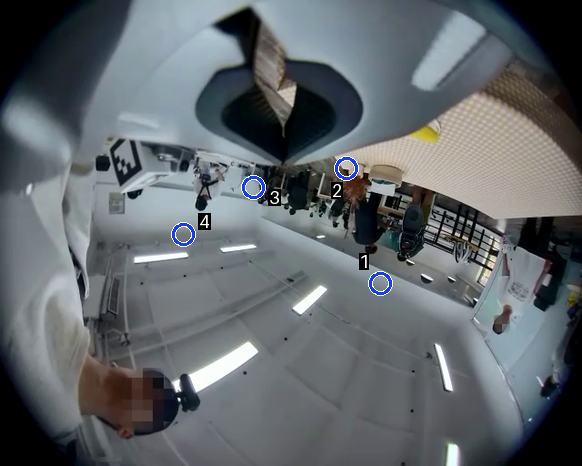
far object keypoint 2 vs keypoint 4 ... keypoint 4
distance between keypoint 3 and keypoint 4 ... 3.11 meters
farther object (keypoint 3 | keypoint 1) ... keypoint 3
